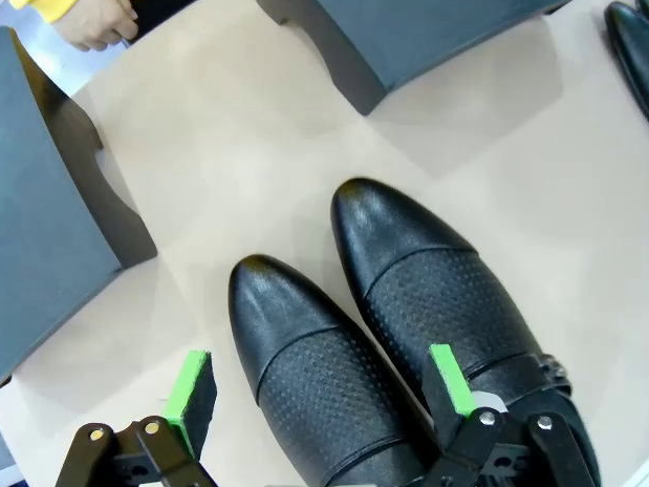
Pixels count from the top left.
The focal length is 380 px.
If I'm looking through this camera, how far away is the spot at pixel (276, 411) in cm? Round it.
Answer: It's about 21cm away.
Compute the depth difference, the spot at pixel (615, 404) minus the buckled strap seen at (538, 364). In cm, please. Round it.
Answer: It's 6cm farther away.
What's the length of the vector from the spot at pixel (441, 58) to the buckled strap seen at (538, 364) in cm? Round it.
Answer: About 19cm, straight-line.
